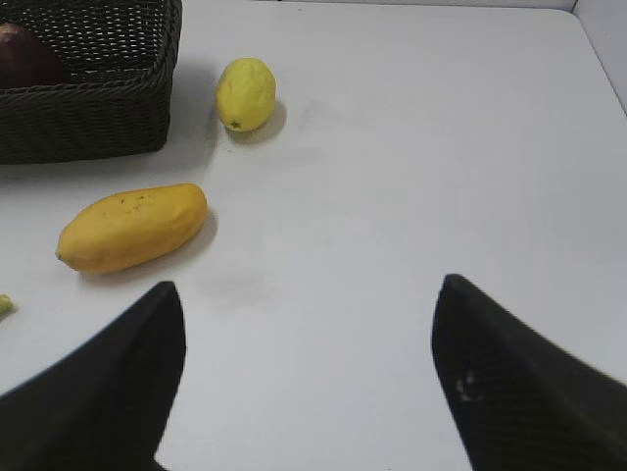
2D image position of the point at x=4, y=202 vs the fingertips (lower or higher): higher
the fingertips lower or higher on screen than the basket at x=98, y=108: lower
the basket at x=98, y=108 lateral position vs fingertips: 18 cm left
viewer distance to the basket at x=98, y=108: 42 cm
